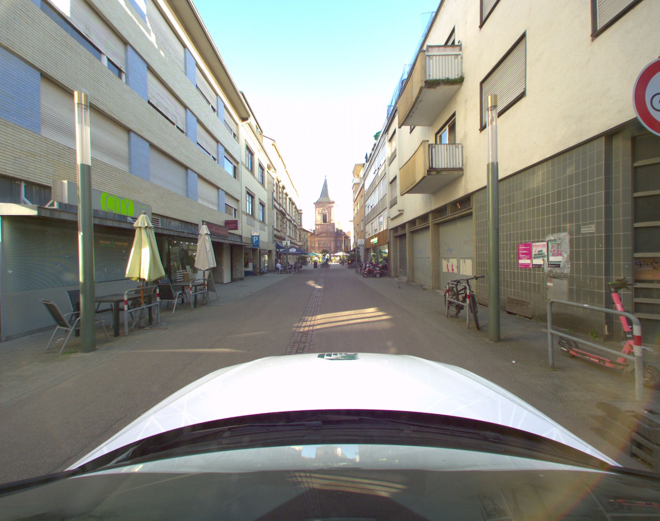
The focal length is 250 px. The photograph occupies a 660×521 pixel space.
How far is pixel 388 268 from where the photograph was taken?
19.4 meters

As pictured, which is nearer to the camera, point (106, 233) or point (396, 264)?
point (106, 233)

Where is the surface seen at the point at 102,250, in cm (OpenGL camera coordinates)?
(-668, 25, -712)

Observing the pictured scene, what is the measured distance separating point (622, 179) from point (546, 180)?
52.1 inches

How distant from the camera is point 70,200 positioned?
5.43m

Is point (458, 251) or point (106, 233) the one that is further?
point (458, 251)

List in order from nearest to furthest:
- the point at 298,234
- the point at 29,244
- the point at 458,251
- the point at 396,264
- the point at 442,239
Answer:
1. the point at 29,244
2. the point at 458,251
3. the point at 442,239
4. the point at 396,264
5. the point at 298,234

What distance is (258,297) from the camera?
1030cm

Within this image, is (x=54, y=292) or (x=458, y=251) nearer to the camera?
(x=54, y=292)

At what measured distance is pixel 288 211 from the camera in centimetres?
4270

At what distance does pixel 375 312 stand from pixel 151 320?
5885 mm

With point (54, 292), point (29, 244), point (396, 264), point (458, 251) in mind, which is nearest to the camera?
point (29, 244)

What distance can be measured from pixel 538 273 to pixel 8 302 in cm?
1125

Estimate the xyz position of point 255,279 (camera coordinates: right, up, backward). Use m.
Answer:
(-6.37, -1.60, -19.78)

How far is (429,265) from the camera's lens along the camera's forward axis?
512 inches

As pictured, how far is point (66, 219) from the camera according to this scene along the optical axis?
17.7 ft

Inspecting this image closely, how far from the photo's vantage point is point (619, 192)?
4.26 metres

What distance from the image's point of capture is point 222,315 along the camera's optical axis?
274 inches

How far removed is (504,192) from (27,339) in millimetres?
11515

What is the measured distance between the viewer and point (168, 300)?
736 cm

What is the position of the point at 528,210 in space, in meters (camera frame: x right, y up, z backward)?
(4.72, 1.16, -6.01)

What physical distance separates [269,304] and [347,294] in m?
3.71

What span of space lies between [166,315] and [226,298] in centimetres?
295
